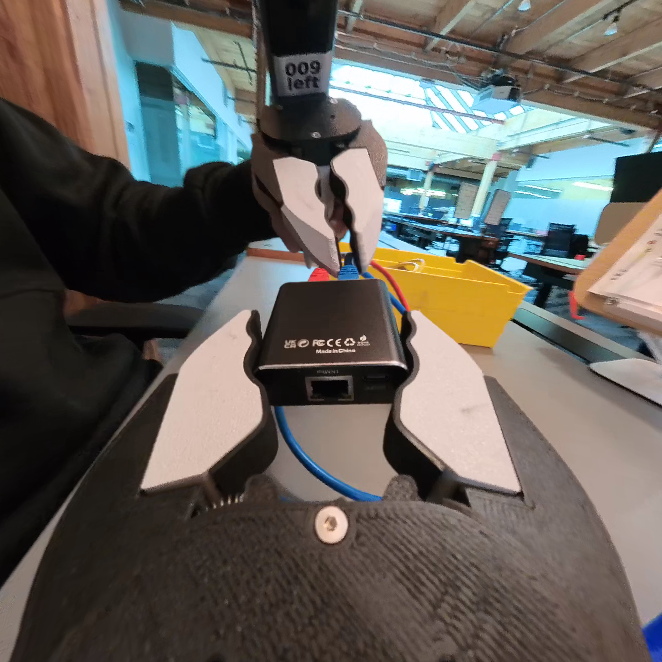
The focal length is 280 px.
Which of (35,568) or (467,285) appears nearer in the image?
(35,568)

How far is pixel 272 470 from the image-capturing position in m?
0.194

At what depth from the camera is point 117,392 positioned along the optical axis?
260 millimetres

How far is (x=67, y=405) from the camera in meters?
0.203

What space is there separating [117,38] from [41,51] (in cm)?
504.3

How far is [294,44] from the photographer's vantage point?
0.170m

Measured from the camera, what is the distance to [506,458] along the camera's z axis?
6.5 cm

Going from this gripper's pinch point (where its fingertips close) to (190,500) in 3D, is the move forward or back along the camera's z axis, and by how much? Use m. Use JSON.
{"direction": "back", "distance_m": 0.087}

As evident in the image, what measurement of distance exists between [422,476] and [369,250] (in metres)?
0.126

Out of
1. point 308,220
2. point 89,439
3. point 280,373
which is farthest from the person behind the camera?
point 89,439

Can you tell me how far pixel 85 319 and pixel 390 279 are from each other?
1.451ft

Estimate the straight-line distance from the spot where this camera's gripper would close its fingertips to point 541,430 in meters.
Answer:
0.266

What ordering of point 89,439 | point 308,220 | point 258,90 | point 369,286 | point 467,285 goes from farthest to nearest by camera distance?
point 258,90, point 467,285, point 89,439, point 308,220, point 369,286

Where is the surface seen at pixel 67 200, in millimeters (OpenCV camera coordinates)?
(-266, -131, 280)

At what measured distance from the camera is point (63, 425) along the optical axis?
0.197 meters

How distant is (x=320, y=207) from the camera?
0.549 ft

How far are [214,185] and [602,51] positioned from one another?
6.825 m

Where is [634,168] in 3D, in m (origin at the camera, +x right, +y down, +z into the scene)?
(1.561, -0.837, 1.430)

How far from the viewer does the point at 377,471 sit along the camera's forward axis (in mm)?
205

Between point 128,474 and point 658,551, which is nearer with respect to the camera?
point 128,474

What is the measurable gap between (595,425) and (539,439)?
1.067 ft

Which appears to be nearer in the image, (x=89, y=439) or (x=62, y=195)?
(x=89, y=439)

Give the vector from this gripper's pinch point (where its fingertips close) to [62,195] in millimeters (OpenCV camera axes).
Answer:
(-268, -127, 132)

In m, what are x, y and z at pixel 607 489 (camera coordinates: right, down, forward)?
(0.218, 0.125, 0.219)

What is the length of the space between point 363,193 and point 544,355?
433 millimetres

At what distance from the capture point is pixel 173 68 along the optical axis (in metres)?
4.119

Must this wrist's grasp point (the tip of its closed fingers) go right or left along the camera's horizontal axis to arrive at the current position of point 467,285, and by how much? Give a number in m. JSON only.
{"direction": "right", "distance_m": 0.189}
